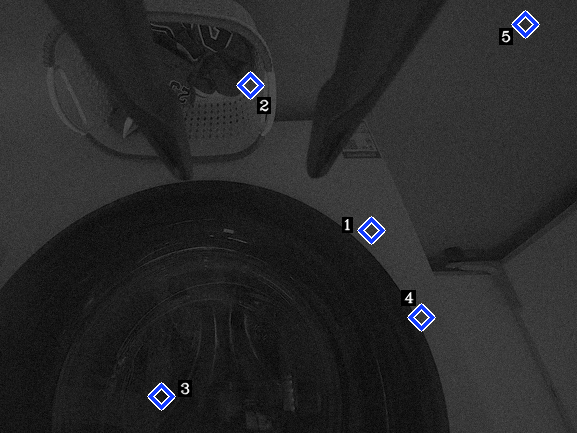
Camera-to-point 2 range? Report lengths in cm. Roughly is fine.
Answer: Approximately 46 cm.
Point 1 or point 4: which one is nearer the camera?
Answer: Point 4.
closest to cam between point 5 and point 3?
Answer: Point 3.
